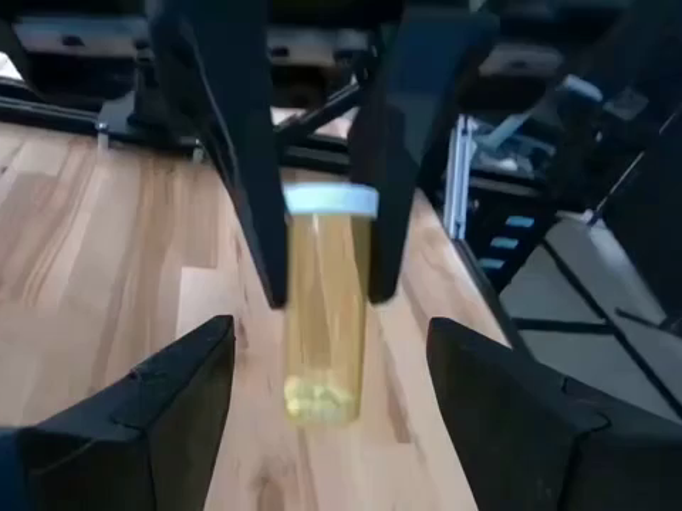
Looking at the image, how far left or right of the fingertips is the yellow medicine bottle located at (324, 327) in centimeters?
left 0.3 cm

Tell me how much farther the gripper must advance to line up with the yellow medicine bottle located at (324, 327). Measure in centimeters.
1.0 cm

